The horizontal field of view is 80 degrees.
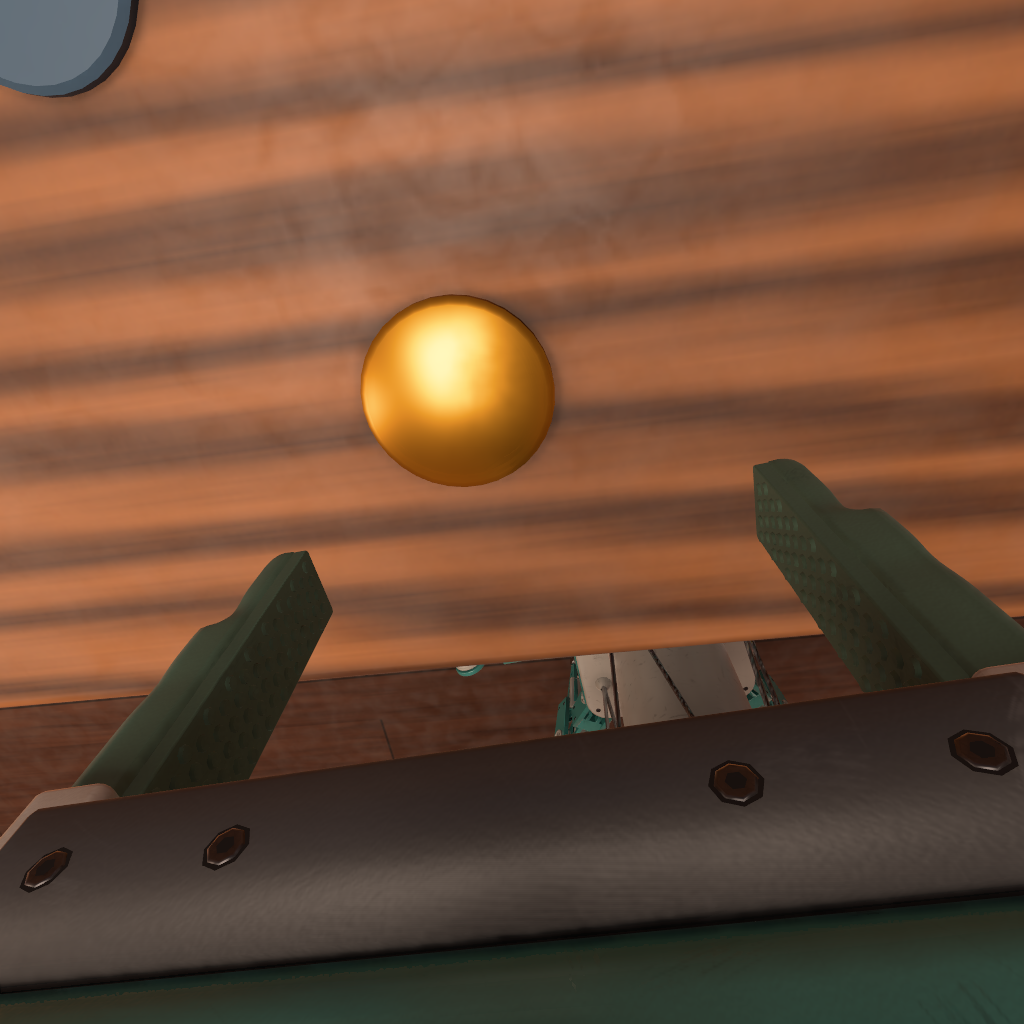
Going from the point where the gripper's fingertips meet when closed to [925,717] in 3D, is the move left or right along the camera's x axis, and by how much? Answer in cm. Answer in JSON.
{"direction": "right", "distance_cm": 3.5}

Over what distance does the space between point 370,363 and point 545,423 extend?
0.093m

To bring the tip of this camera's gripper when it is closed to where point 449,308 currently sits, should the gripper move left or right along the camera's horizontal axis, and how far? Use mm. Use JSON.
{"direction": "left", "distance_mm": 34}

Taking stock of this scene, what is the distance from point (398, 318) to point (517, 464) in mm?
95

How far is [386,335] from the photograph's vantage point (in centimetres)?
29.4

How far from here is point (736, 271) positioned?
0.284 metres

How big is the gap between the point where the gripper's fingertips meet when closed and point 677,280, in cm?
19.3

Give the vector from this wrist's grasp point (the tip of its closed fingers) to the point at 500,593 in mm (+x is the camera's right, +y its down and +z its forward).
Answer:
(-11, 42, 217)

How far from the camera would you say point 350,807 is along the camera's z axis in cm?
6.2

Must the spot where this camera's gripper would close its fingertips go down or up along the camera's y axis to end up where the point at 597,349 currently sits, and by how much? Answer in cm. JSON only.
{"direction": "up", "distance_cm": 8.9}

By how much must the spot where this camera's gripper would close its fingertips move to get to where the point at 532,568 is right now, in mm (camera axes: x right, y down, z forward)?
(8, 26, 208)

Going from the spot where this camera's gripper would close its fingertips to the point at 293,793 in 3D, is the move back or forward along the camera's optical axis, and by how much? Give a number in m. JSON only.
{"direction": "back", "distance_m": 0.087}

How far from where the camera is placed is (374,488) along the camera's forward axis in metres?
0.340

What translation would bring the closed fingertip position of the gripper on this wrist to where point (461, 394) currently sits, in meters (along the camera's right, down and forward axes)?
(-0.030, -0.067, 0.154)

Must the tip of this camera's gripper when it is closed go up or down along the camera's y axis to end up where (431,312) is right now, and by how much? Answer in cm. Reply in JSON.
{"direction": "up", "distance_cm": 10.3}

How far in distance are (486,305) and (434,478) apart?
94 millimetres

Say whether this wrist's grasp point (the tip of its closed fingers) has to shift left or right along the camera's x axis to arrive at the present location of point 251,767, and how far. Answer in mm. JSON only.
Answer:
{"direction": "left", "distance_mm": 54}

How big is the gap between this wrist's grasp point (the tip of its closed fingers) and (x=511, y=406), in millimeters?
167

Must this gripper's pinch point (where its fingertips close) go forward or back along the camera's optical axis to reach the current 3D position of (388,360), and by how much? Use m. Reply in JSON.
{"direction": "forward", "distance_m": 0.147}

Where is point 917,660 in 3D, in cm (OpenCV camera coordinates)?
(5.4, 2.0, 8.0)
